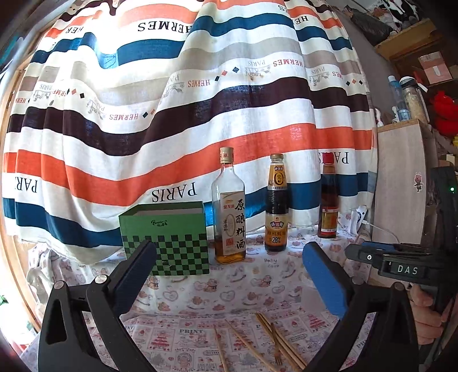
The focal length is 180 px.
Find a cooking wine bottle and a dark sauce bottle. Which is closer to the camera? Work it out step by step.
Cooking wine bottle: at (229, 217), depth ≈ 36.5 cm
Dark sauce bottle: at (276, 212), depth ≈ 41.1 cm
Comparison: 36.5 < 41.1
Answer: cooking wine bottle
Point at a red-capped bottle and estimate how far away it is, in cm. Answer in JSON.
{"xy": [328, 200], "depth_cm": 45.3}
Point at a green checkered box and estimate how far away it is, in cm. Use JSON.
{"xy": [169, 237], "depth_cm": 31.0}
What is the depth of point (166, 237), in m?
0.309
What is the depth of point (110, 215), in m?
0.354
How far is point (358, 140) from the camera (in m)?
0.429
